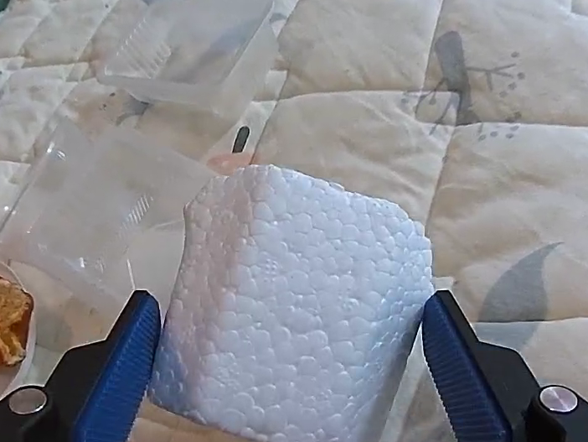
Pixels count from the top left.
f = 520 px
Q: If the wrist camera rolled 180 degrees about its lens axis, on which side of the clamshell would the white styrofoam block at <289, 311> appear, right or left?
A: left
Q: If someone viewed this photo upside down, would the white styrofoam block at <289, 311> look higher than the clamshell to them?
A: yes
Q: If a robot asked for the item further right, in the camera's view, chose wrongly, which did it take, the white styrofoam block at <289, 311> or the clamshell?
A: the clamshell
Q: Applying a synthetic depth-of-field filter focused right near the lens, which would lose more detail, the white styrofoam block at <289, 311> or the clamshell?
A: the clamshell
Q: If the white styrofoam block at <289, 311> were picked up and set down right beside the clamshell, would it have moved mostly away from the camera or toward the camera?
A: away from the camera
